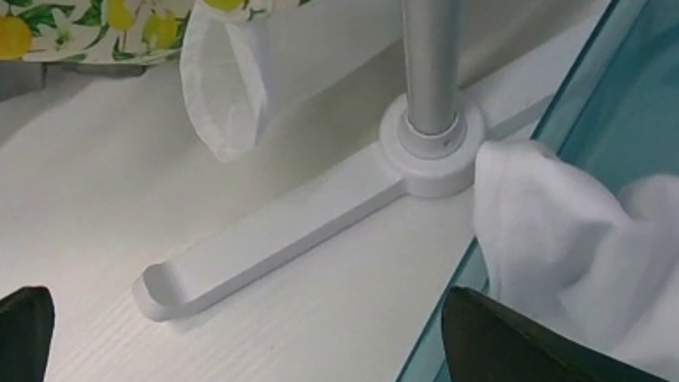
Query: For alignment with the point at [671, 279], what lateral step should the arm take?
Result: 16.5 centimetres right
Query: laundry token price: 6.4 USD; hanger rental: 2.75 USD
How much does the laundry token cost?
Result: 6.4 USD
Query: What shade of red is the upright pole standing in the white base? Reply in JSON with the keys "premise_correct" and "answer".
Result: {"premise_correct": false, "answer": "The upright pole is not red; it is silver-grey."}
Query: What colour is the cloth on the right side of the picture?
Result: White
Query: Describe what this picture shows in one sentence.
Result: A grey pole stands in a white base on a pale surface, with white cloth in a teal container on the right, lemon-patterned fabric at the top left, and dark gripper fingers at the lower edges.
